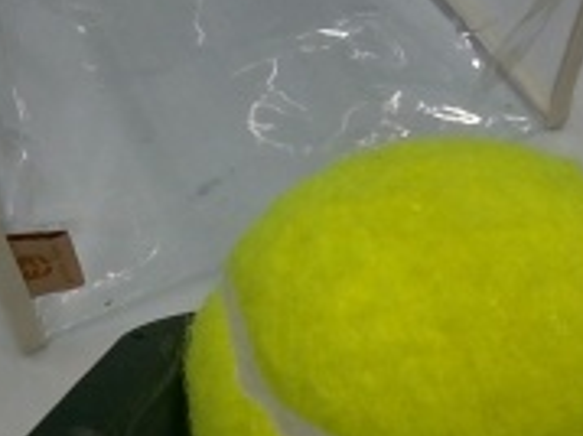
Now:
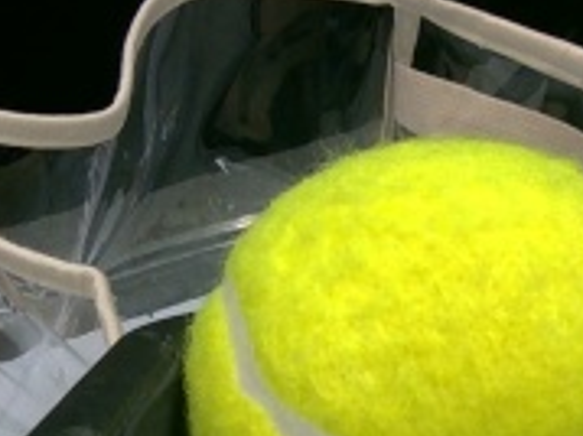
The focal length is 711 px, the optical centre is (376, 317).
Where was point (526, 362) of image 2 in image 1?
moved
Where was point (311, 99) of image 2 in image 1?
out of view
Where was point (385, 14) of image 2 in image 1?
out of view
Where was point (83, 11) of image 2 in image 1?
out of view
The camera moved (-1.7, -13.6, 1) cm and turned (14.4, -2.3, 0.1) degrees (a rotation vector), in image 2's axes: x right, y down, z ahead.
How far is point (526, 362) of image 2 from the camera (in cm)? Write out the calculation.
In image 1: it moved, so can't triangulate
Estimated depth ≈ 6.7 cm
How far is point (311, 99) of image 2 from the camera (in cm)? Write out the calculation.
In image 1: out of view, so can't triangulate
Estimated depth ≈ 31.1 cm
